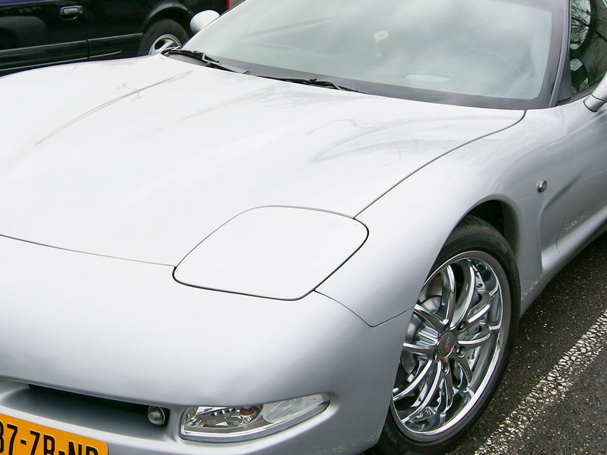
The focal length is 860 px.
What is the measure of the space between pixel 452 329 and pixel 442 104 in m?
0.88

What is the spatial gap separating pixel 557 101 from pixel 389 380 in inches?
57.3

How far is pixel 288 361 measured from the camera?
6.20 feet

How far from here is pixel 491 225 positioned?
2699 millimetres

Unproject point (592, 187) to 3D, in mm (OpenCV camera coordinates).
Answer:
(1074, -151, 3271)

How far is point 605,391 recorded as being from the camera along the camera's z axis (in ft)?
9.94

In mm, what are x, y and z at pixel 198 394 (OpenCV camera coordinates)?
(-224, 359, 1838)

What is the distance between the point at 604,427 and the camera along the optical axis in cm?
280

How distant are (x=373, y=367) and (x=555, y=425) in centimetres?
101

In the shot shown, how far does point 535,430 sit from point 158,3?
14.6 ft

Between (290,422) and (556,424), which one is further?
(556,424)

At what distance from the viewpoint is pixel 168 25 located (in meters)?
6.25

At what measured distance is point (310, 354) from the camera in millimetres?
1918

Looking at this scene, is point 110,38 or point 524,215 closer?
point 524,215

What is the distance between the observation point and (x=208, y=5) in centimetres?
663

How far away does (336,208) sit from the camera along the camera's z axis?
2262 millimetres

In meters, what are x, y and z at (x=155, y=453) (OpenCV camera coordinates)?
(-0.32, 0.50, 1.88)

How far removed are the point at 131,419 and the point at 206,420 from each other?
185 millimetres

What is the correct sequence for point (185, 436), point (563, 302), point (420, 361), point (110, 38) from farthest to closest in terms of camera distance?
point (110, 38)
point (563, 302)
point (420, 361)
point (185, 436)

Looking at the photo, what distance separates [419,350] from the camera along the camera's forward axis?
2.39 metres

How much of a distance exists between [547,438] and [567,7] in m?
1.72

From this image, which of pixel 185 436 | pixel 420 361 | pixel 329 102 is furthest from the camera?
pixel 329 102
